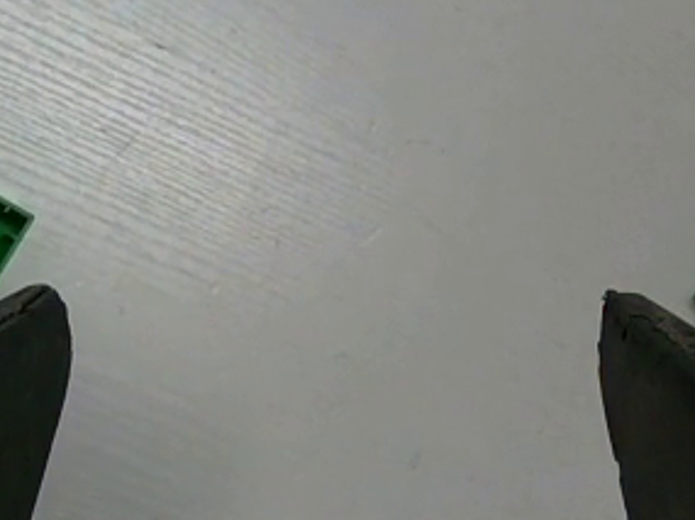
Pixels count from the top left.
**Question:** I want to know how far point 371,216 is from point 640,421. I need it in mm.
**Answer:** 222 mm

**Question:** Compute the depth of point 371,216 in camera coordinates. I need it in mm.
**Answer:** 345 mm

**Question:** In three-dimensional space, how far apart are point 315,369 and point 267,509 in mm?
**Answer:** 50 mm

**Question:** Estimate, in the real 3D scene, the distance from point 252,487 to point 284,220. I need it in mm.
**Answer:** 90 mm

